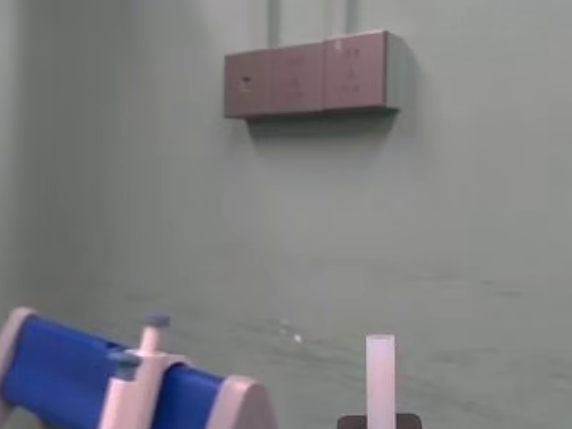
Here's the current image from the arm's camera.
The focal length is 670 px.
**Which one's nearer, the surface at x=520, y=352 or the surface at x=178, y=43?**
the surface at x=520, y=352

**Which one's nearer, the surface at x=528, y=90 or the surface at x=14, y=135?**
the surface at x=528, y=90

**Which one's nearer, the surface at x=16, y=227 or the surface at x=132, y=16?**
the surface at x=132, y=16

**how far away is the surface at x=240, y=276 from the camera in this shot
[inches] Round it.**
37 inches

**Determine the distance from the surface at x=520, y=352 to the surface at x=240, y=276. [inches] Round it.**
16 inches

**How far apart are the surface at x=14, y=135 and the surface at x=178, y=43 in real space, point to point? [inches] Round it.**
20 inches

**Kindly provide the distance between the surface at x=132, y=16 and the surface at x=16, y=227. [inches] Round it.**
20 inches

